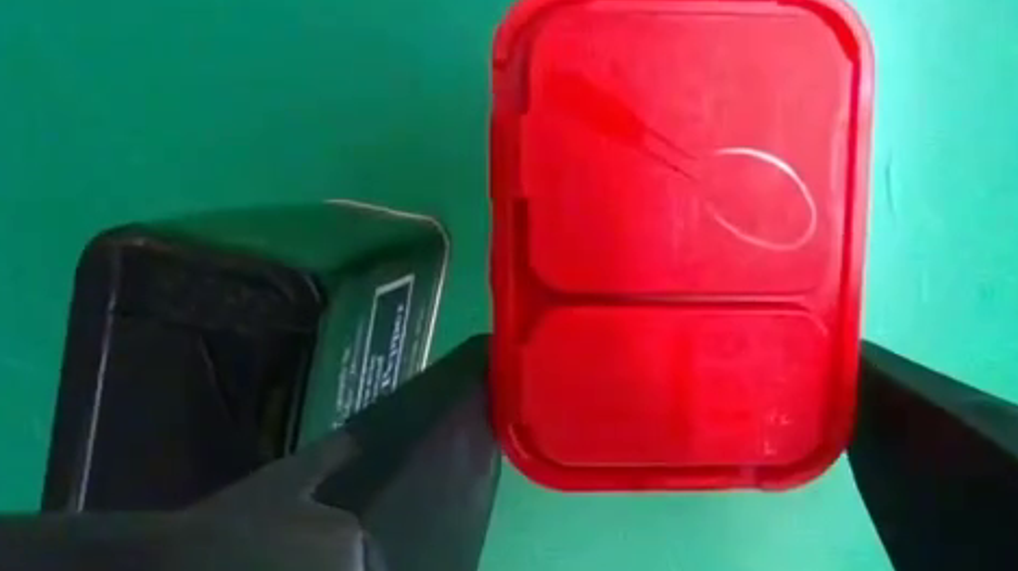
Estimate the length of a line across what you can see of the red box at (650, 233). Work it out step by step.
Physical size ≈ 4.6 cm
Edge pixels: (494, 231), (863, 238)
Size in pixels = √((863 - 494)² + (238 - 231)²) = 369 px
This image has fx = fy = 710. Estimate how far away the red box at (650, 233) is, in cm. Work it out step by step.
Distance from the camera = focal length · physical size / size in pixels = 710 · 4.6 / 369 = 8.9 cm
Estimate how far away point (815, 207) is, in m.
0.086
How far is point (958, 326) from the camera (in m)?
0.171
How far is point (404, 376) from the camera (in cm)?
14.4
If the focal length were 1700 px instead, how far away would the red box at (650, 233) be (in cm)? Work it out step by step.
Distance from the camera = focal length · physical size / size in pixels = 1700 · 4.6 / 369 = 21.2 cm
